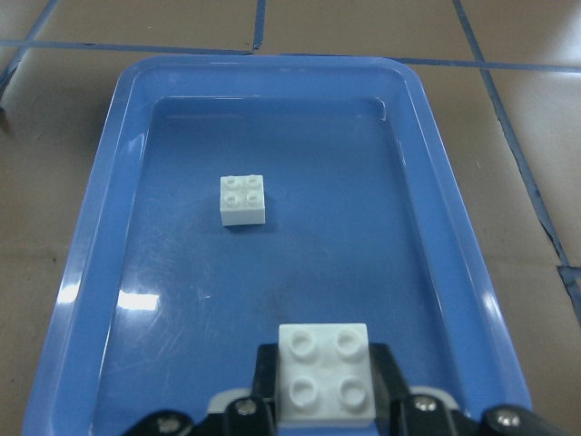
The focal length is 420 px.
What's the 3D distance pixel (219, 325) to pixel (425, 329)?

134mm

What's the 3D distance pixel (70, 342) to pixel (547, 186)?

373mm

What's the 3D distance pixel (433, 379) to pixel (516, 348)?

63mm

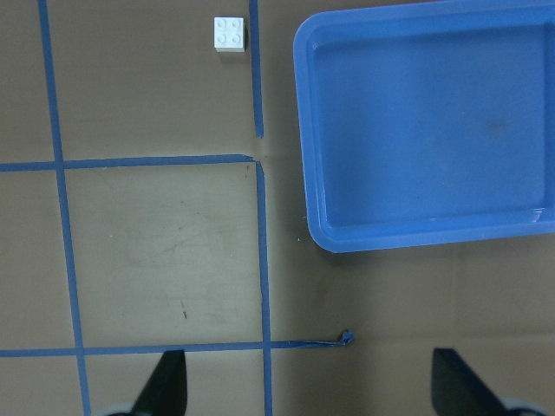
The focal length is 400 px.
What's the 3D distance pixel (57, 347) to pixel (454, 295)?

511mm

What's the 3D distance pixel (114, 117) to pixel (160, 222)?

136mm

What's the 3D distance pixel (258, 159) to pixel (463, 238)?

257mm

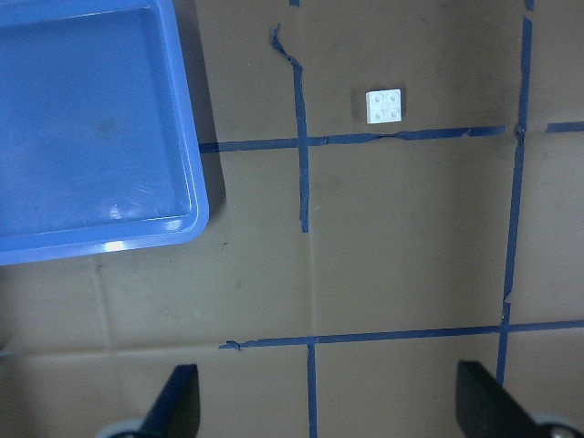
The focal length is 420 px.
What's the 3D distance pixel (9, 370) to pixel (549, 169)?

685mm

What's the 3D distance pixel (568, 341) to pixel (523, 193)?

204mm

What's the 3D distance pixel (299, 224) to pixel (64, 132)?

271mm

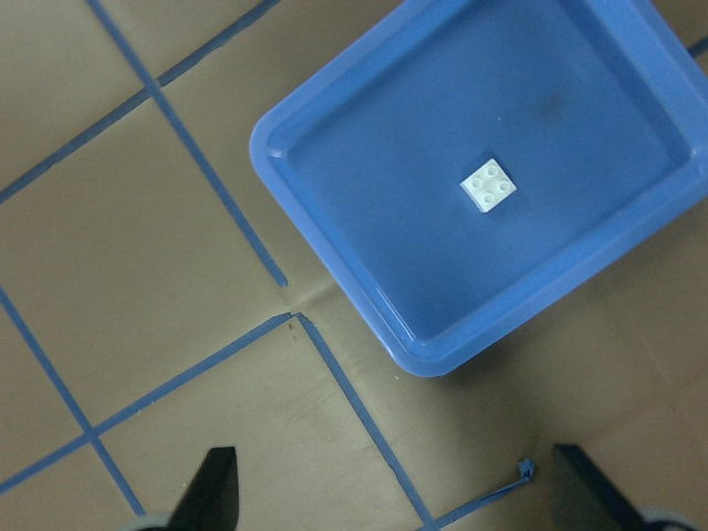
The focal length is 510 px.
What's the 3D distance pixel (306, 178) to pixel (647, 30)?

302mm

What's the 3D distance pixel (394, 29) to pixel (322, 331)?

265mm

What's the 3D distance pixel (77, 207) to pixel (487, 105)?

387mm

